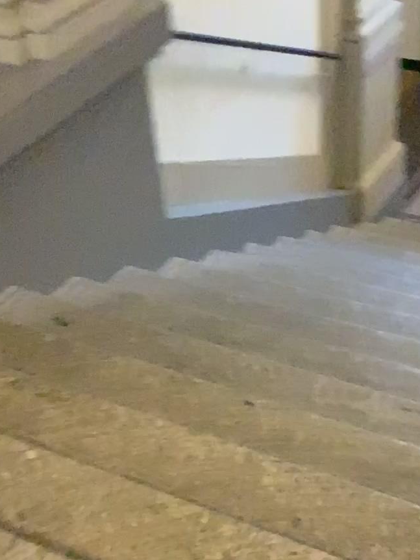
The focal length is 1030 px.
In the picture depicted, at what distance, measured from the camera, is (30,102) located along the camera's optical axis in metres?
3.34

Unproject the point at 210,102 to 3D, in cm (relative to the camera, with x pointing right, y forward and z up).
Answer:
(0, 471, 78)

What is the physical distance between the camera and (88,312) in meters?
3.55

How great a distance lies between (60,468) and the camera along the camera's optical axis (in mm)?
2223

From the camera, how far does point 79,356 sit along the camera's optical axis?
302 cm

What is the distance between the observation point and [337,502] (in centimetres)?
223

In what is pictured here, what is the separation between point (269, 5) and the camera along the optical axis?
16.0ft

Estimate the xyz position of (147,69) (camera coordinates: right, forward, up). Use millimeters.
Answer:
(-255, 4337, 853)

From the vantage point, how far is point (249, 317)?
375 cm

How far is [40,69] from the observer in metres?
3.55

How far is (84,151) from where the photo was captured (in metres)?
3.82

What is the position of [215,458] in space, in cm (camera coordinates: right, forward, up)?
(1, 238, -42)
